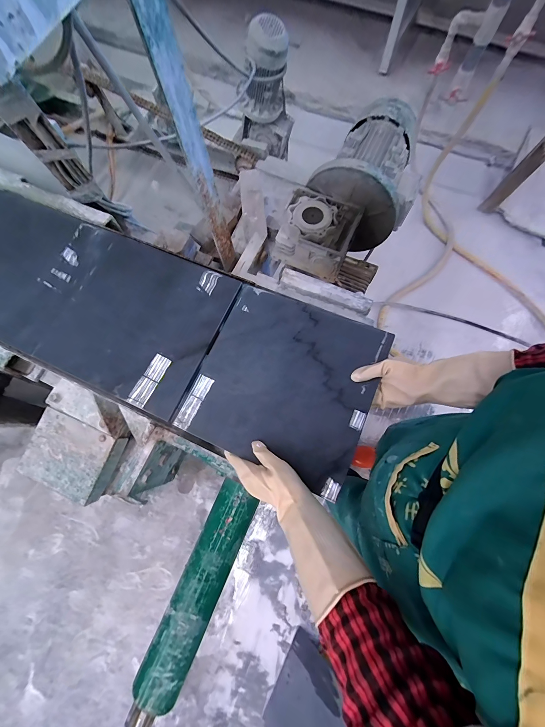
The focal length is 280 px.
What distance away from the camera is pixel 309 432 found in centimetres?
46.1

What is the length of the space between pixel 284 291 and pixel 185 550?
1.124m

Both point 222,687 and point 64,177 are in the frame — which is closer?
point 64,177

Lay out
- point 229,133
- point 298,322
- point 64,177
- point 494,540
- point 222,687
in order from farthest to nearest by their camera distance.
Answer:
point 229,133, point 222,687, point 64,177, point 298,322, point 494,540

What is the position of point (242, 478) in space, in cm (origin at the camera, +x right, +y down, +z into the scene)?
(-4.7, 18.2, 43.3)

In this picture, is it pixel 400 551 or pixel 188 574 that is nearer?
pixel 400 551

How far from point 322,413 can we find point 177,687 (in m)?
0.565

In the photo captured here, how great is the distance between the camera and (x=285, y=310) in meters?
0.535

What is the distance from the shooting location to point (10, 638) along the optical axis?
3.401 feet

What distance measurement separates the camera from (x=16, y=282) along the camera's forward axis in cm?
56.2

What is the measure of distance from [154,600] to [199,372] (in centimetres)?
112.3

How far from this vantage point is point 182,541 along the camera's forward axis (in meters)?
1.136

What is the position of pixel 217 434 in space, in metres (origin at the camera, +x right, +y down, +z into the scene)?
(-0.095, 0.124, 0.480)

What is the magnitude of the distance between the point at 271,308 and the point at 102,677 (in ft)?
4.899

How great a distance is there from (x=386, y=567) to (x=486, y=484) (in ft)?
0.729

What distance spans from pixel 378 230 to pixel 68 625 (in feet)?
5.562

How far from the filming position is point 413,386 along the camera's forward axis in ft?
1.412

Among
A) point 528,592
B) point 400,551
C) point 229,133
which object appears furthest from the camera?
point 229,133

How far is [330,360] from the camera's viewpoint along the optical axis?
19.47 inches

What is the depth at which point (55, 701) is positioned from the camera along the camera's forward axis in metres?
0.976

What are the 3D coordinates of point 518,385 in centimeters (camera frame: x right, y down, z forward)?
(21.1, 1.9, 23.6)

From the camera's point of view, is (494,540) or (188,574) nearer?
(494,540)

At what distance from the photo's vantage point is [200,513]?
1.163 meters
